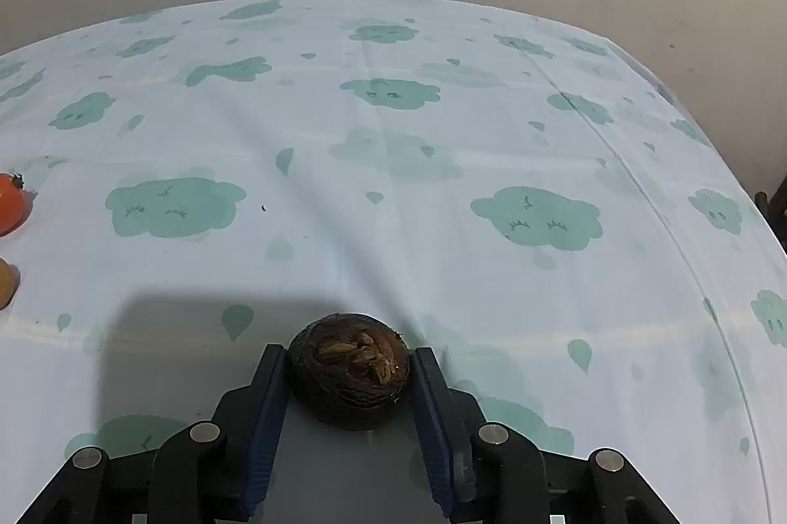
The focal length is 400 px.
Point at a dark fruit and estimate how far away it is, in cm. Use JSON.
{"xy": [350, 365], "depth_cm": 10.7}
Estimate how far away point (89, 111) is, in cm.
24.1
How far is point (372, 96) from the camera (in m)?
0.243
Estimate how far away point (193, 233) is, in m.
0.164
